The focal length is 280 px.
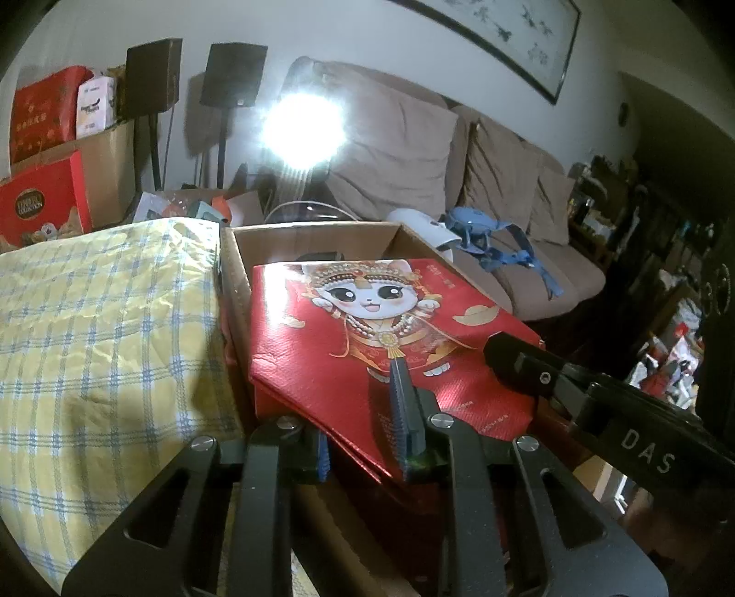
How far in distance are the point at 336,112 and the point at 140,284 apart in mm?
766

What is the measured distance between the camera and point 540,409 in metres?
0.101

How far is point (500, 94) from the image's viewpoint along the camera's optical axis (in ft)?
3.801

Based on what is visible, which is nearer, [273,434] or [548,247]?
[273,434]

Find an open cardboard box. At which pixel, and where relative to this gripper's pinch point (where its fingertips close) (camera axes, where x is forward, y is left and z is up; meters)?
(239,276), offset (0.083, 0.102, 0.050)

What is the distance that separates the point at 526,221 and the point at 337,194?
1.077 meters

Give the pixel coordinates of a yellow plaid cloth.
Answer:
[101,331]

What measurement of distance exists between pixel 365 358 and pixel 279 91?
1.122 m

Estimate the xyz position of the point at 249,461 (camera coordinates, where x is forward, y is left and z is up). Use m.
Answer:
(0.060, 0.030, -0.043)

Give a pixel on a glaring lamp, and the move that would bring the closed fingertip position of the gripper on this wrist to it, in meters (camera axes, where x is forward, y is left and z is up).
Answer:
[301,129], offset (0.368, 0.131, 0.375)

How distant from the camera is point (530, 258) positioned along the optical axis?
934mm

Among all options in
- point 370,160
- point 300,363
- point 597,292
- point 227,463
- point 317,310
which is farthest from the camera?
point 597,292

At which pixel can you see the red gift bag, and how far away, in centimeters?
(349, 349), 12.3 centimeters

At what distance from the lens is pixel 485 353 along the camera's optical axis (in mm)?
130

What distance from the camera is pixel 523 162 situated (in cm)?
117.5

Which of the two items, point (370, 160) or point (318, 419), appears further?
point (370, 160)

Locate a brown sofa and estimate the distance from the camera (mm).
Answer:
(496,193), 1142 mm

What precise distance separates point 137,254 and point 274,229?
0.164 metres

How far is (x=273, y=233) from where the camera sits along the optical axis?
0.295 meters

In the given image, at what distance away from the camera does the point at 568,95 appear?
4.262ft

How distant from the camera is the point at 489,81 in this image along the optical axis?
1084 mm

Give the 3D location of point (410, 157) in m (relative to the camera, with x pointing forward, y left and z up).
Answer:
(0.873, -0.153, 0.468)
